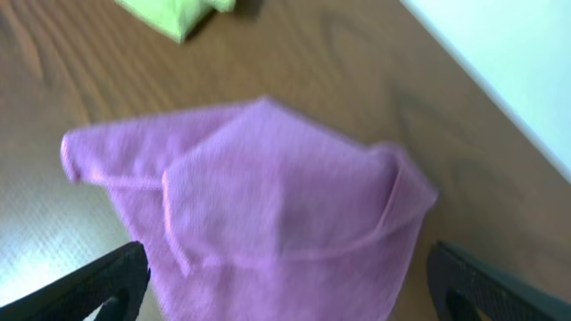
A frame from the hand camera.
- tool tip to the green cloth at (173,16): 23 cm.
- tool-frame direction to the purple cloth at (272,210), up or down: Down.
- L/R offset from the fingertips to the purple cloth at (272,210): 1 cm left.
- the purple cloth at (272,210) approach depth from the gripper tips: 13 cm.
